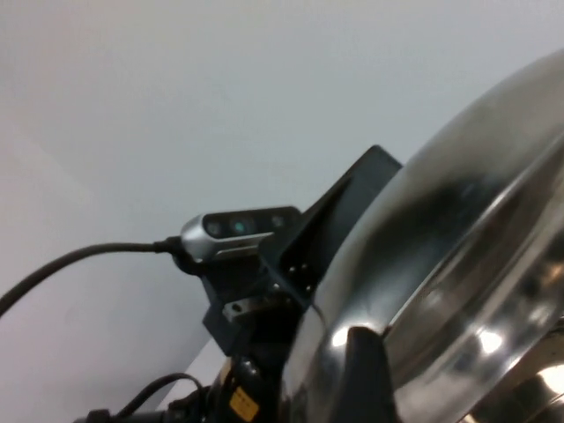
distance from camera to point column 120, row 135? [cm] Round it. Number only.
71

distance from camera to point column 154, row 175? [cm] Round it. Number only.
75

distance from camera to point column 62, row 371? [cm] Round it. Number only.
82

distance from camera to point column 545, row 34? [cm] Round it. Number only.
48

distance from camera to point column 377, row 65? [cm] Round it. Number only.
58

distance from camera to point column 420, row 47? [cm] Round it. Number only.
54

